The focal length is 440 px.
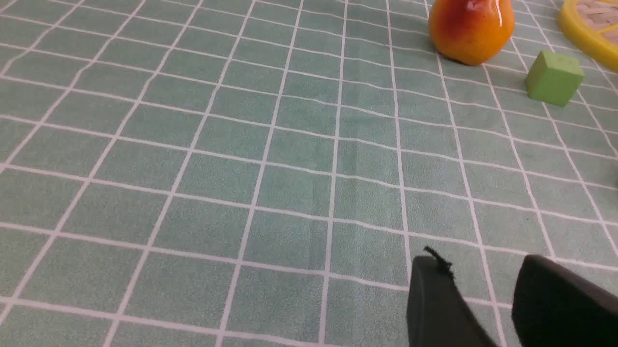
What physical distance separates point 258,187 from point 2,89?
0.645ft

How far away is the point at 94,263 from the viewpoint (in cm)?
22.8

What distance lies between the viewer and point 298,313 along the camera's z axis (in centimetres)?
22.8

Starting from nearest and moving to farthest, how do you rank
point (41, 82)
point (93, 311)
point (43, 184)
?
point (93, 311) → point (43, 184) → point (41, 82)

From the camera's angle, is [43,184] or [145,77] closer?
[43,184]

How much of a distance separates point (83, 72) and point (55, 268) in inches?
6.87

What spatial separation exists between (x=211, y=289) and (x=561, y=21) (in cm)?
55.6

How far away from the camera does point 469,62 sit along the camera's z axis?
438mm

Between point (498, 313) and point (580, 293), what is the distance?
16.9cm

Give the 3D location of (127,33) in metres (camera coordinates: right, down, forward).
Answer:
(-0.161, -0.127, 0.382)

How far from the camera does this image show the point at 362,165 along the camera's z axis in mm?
319

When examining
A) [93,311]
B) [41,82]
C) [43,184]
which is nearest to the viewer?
[93,311]

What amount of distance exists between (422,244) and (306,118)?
0.135 m

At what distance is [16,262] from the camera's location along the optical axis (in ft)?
0.723

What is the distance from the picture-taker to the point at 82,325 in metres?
0.205

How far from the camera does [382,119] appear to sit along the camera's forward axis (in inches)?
14.29

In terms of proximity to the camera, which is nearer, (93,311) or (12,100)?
(93,311)

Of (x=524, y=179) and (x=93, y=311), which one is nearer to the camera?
(x=93, y=311)

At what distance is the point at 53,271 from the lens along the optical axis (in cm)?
22.1

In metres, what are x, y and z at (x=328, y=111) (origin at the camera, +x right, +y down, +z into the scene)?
(0.013, -0.056, 0.357)

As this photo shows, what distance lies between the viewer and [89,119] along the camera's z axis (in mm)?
301

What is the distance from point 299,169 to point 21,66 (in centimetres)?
22.4

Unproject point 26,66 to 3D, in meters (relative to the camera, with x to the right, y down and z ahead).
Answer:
(-0.214, -0.085, 0.329)
